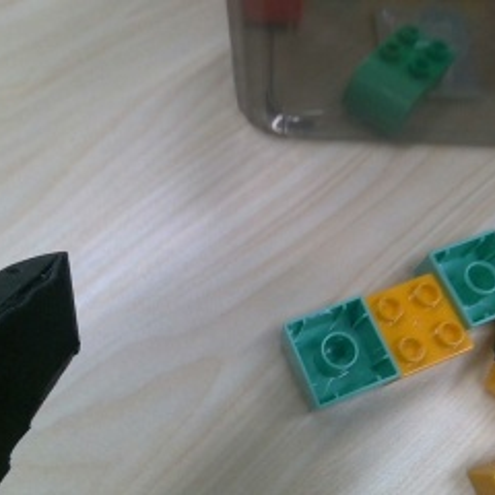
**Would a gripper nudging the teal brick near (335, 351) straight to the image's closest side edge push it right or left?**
right

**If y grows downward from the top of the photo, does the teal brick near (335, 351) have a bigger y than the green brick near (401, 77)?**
yes

